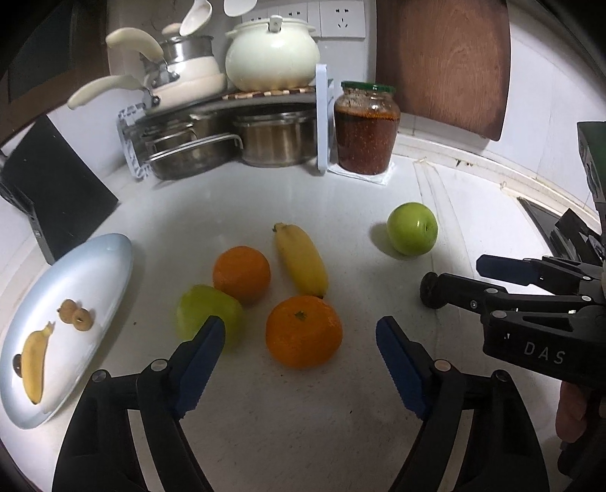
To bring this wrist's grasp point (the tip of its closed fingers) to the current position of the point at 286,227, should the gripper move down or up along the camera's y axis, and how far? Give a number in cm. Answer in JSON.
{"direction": "up", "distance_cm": 6.3}

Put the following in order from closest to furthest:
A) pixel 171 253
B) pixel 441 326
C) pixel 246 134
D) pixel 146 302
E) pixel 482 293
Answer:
pixel 482 293 → pixel 441 326 → pixel 146 302 → pixel 171 253 → pixel 246 134

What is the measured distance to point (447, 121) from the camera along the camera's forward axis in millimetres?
314

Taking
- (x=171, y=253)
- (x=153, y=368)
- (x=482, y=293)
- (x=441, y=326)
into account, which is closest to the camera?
(x=153, y=368)

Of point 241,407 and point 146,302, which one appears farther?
point 146,302

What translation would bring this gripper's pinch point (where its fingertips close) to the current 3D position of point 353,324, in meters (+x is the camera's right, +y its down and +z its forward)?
(0.040, 0.015, 0.034)

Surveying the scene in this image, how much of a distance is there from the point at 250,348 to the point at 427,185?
1.131 feet

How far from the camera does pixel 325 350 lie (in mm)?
126

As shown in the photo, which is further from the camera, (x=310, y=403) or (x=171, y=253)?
(x=171, y=253)

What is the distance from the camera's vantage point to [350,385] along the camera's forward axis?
0.432 ft

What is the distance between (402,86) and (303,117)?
0.660 feet

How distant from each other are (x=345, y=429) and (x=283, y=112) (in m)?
0.374

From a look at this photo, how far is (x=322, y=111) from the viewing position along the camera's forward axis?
10.04 inches

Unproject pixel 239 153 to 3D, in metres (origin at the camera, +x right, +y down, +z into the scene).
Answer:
(-0.120, -0.207, 0.422)

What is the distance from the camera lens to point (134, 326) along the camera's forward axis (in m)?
0.162

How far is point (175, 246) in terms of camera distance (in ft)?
0.778

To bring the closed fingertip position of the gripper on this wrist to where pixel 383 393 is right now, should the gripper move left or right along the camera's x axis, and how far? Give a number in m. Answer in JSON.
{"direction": "right", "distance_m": 0.054}

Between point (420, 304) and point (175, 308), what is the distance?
0.685 feet

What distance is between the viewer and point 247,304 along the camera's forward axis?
0.590 ft

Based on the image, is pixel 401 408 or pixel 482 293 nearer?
pixel 482 293

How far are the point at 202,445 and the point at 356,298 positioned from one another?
158 mm

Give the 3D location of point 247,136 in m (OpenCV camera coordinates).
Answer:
(-0.085, -0.195, 0.332)

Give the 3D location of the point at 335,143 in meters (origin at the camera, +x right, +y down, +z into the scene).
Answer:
(0.058, -0.187, 0.347)

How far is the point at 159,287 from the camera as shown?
0.638 ft

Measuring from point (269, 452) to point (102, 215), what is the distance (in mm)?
419

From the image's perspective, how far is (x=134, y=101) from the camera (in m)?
0.328

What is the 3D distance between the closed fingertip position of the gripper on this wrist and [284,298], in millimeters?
55
